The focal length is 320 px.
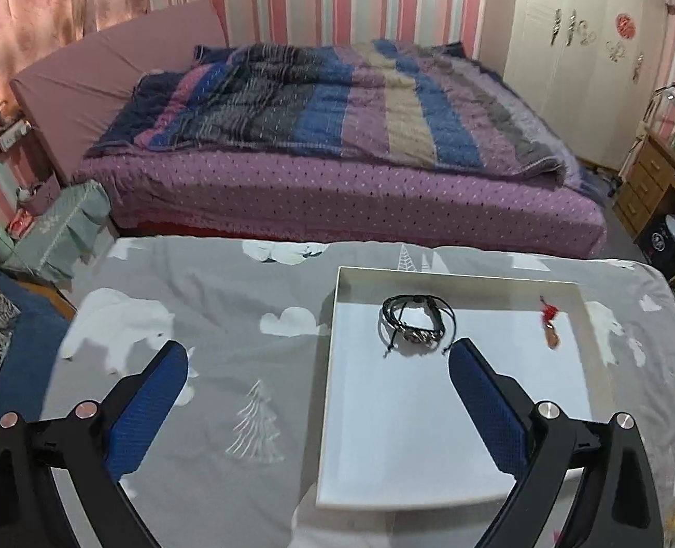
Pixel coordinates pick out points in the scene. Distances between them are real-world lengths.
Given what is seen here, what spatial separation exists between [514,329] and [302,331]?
0.813ft

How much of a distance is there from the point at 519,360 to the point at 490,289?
0.092 meters

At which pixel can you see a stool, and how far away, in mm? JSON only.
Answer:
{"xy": [57, 230], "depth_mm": 797}

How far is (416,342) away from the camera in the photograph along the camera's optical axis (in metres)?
0.327

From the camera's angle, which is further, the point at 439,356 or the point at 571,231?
the point at 571,231

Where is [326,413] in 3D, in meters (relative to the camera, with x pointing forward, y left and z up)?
(0.251, 0.008, -0.117)

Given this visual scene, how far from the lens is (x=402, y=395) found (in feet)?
0.959

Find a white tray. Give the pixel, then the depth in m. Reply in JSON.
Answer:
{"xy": [451, 447], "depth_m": 0.260}

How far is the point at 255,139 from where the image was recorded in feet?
3.290

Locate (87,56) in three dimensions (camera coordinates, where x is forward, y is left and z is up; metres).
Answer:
(0.855, 1.125, 0.977)

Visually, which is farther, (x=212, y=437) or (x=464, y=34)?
(x=464, y=34)

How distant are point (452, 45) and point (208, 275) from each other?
272.0cm

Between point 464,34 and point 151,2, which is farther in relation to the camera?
point 464,34

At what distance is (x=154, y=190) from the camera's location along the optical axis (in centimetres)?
97.9

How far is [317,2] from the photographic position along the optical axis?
185.2 centimetres

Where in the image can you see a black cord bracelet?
[415, 326]

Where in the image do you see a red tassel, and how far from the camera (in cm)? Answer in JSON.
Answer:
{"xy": [551, 326], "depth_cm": 33.8}

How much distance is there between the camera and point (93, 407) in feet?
0.195

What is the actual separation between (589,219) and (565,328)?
0.913 m

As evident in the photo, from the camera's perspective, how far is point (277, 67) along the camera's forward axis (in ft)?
4.407

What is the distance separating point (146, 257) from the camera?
37.6 cm
